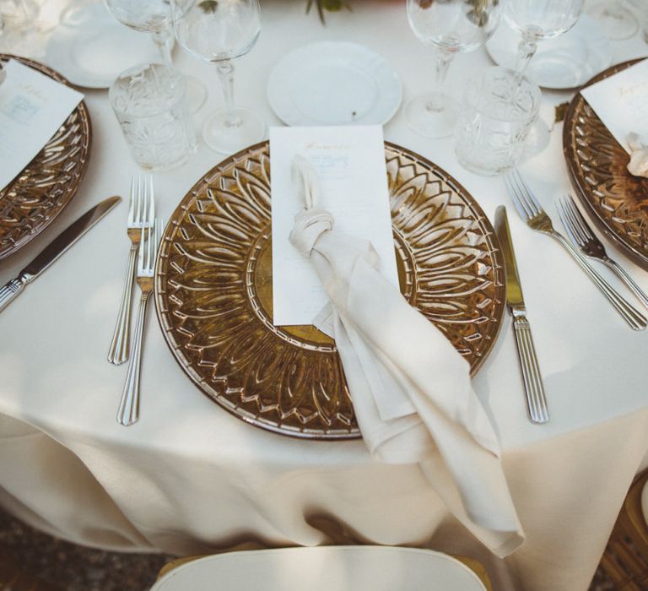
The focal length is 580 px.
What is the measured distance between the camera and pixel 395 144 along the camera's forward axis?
738 millimetres

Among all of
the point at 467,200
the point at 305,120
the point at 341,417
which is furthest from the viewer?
the point at 305,120

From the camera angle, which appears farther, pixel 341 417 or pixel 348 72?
pixel 348 72

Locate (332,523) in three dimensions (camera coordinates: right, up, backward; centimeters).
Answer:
(1, -28, -70)

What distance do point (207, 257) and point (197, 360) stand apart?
14 cm

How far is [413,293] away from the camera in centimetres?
64

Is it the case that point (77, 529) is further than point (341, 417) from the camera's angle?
Yes

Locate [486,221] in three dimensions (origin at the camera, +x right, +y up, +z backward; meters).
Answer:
(0.19, 0.09, -0.68)

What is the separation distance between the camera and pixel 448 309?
0.63 meters

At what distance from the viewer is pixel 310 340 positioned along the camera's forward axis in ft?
2.00

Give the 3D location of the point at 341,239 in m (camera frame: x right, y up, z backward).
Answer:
(0.02, 0.06, -0.64)

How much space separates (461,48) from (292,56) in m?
0.26

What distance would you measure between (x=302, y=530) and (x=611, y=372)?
1.29 feet

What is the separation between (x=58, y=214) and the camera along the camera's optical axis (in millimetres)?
705

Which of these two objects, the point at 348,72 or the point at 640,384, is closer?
the point at 640,384

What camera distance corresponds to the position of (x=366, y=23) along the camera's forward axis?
3.02ft

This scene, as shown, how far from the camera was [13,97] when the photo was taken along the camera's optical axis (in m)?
0.79

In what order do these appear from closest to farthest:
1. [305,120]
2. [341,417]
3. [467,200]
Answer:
1. [341,417]
2. [467,200]
3. [305,120]

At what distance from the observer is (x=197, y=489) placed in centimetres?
62

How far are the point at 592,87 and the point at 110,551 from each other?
3.93 feet

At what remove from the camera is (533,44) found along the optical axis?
752 mm

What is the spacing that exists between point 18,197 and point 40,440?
30 cm

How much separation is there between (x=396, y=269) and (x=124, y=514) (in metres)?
0.50
